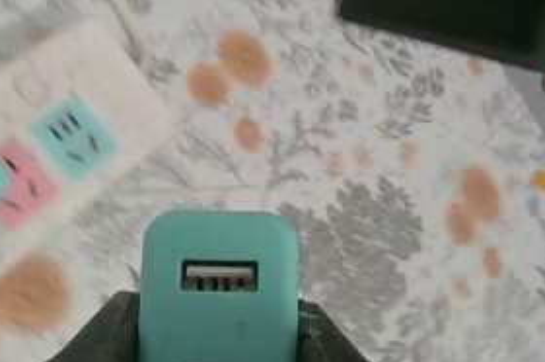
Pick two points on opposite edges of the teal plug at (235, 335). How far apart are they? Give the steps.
Real size ≈ 2.6 cm
Edges: (138, 334), (296, 337)
Apparent size = √((296 − 138)² + (337 − 334)²) = 158 px
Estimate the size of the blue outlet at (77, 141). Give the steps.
Real size ≈ 3.6 cm
Edges: (52, 110), (98, 168)
Apparent size = √((98 − 52)² + (168 − 110)²) = 74 px
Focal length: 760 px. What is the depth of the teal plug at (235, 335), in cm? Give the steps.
Distance from the camera = focal length × real size ÷ apparent size = 760 × 2.6 ÷ 158 = 12.5 cm
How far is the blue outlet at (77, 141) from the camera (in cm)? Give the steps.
Distance from the camera = focal length × real size ÷ apparent size = 760 × 3.6 ÷ 74 = 37.0 cm
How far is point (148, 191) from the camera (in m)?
0.422
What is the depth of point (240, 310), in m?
0.126
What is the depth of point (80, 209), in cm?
36.5
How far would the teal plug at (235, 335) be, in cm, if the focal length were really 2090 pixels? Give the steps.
Distance from the camera = focal length × real size ÷ apparent size = 2090 × 2.6 ÷ 158 = 34.4 cm
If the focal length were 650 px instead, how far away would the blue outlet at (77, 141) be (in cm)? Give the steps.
Distance from the camera = focal length × real size ÷ apparent size = 650 × 3.6 ÷ 74 = 31.6 cm
